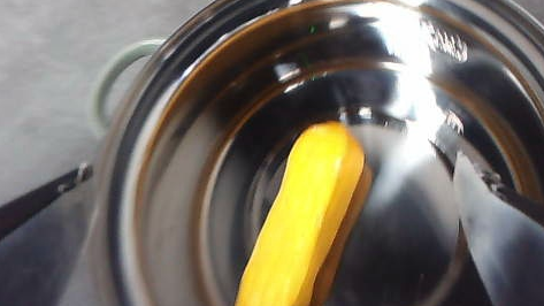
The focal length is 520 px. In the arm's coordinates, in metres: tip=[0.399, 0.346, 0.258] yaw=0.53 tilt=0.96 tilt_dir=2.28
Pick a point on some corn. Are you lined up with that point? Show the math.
Corn: at (301, 226)
Spot straight below the gripper: (358, 305)
Error right in the image ≈ -0.023 m
Error up in the image ≈ 0.032 m
Image right, in the arm's axes = (cos(yaw), sin(yaw)) = (cos(0.53), sin(0.53)) = (0.863, 0.506)
Image up, in the arm's axes = (-sin(yaw), cos(yaw)) = (-0.506, 0.863)
Move = error right × image right + error up × image up = -0.023 × (0.863, 0.506) + 0.032 × (-0.506, 0.863) = (-0.036, 0.016) m
New position = tip + move = (0.399, 0.346) + (-0.036, 0.016) = (0.363, 0.362) m
Length of the move = √((-0.036)² + 0.016²) = 0.039 m
Lined up (within 0.02 m)? 0.039 ≥ 0.02, so no
